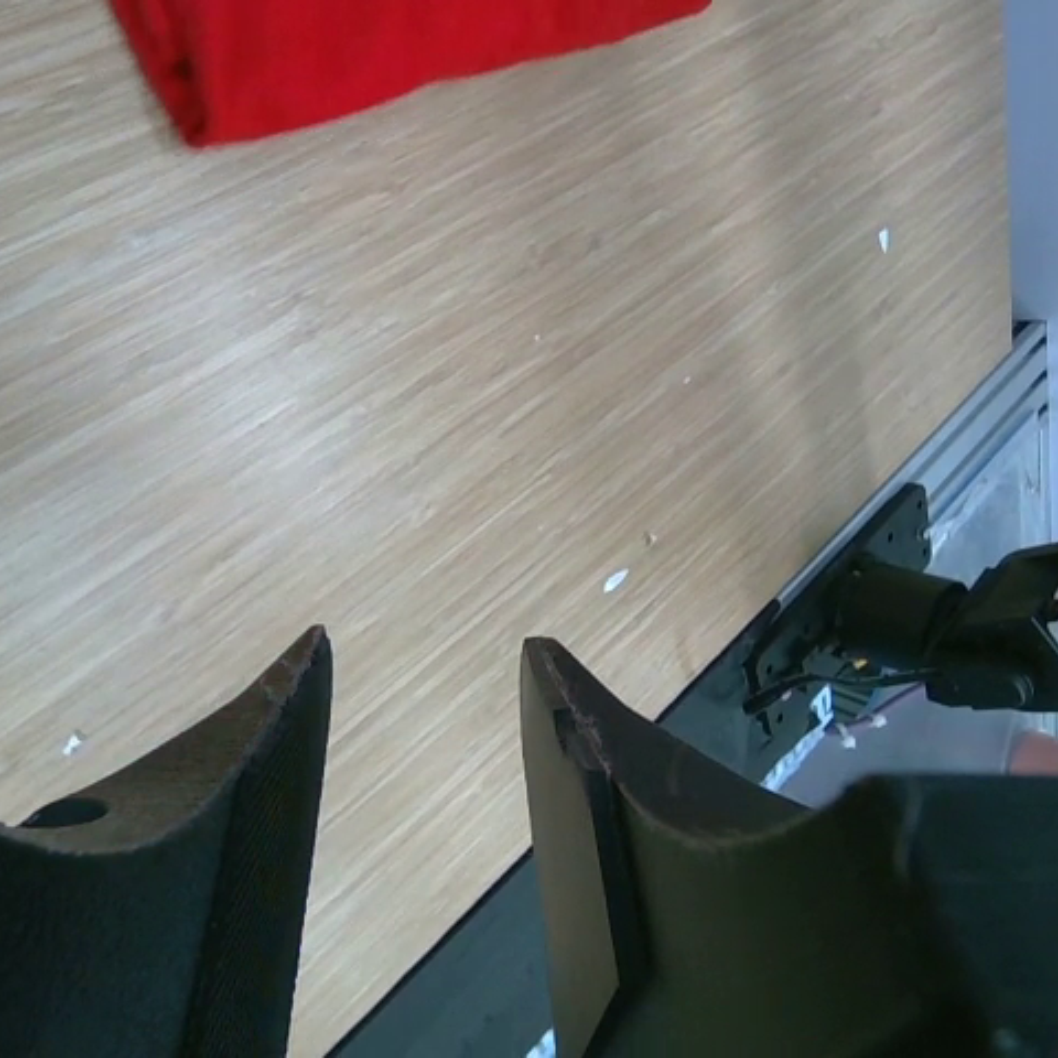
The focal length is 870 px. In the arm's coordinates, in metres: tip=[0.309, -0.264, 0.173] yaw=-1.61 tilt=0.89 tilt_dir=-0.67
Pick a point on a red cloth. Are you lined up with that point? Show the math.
Red cloth: pixel (239, 67)
Going straight down, the gripper lands at: (137, 508)
Error right in the image ≈ 0.033 m
Error up in the image ≈ 0.131 m
Image right, in the arm's axes = (cos(yaw), sin(yaw)) = (cos(-1.61), sin(-1.61)) = (-0.039, -0.999)
Image up, in the arm's axes = (-sin(yaw), cos(yaw)) = (0.999, -0.039)
Move = error right × image right + error up × image up = 0.033 × (-0.039, -0.999) + 0.131 × (0.999, -0.039) = (0.130, -0.038) m
Target = tip + move = (0.309, -0.264) + (0.130, -0.038) = (0.439, -0.302) m
Distance to move = √(0.130² + (-0.038)²) = 0.135 m
Lined up (within 0.02 m)? 0.135 ≥ 0.02, so no
